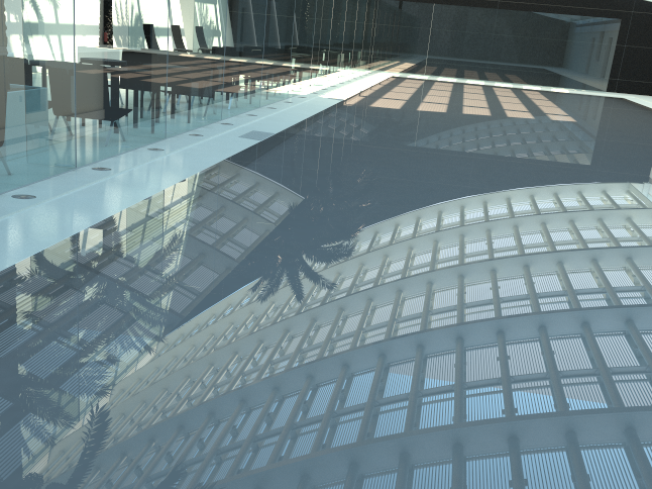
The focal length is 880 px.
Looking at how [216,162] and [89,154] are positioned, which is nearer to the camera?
[89,154]

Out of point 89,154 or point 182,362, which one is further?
point 89,154

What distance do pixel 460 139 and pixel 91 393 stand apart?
1213 centimetres

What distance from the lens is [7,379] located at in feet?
12.3

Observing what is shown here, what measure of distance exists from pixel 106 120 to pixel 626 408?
685 centimetres

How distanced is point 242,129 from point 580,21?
25808 mm

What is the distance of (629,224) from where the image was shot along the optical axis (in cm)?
889

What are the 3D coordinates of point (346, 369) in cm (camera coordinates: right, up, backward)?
(10, -61, -428)

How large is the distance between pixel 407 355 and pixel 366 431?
1.03 metres

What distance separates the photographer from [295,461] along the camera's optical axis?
326 centimetres

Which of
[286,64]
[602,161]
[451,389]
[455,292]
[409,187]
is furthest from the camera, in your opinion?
[286,64]

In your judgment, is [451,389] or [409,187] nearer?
[451,389]

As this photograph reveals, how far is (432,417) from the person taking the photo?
12.5 feet

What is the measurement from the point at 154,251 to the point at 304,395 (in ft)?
8.51

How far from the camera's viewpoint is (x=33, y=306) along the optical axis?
475 cm

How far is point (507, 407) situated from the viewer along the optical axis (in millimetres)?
3996

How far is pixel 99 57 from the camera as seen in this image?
918 cm

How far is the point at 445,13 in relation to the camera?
3665 cm

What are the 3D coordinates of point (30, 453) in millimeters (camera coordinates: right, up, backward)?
(-1084, -755, -3110)

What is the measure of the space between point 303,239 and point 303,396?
3125 mm

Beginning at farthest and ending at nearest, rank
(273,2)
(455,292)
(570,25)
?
(570,25)
(273,2)
(455,292)

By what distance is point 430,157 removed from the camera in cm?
1261

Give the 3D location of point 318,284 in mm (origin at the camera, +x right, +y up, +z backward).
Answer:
(-50, -260, -5728)
